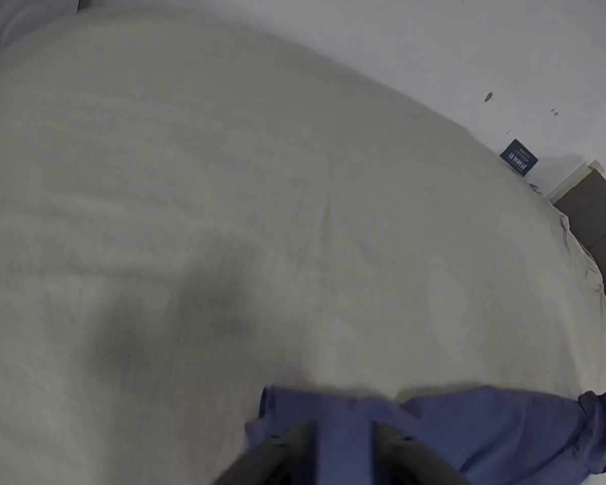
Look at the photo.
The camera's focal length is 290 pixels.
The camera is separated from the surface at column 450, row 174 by 53.2 cm.
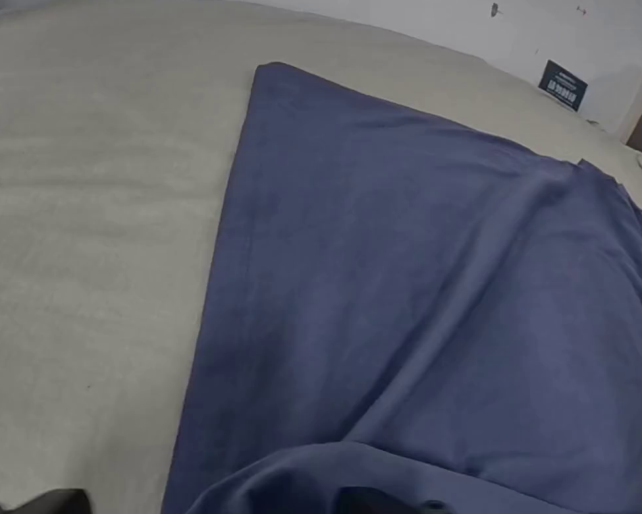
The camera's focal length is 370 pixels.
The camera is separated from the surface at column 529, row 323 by 23.1 cm.
